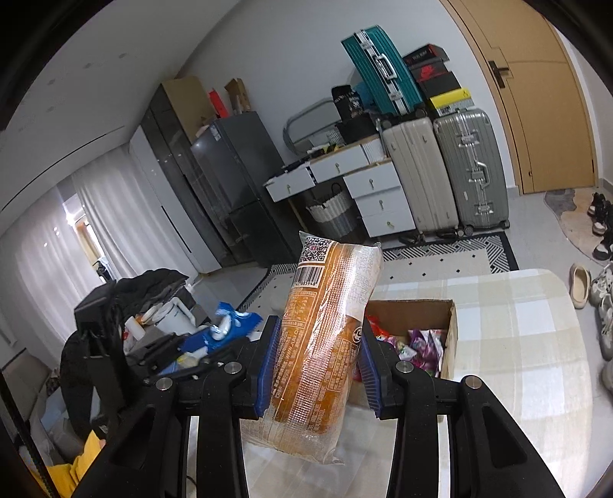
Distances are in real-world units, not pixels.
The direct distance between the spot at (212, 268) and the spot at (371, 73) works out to 10.6 feet.
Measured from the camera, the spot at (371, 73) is 3.6 feet away.
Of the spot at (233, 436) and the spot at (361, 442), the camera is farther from the spot at (361, 442).
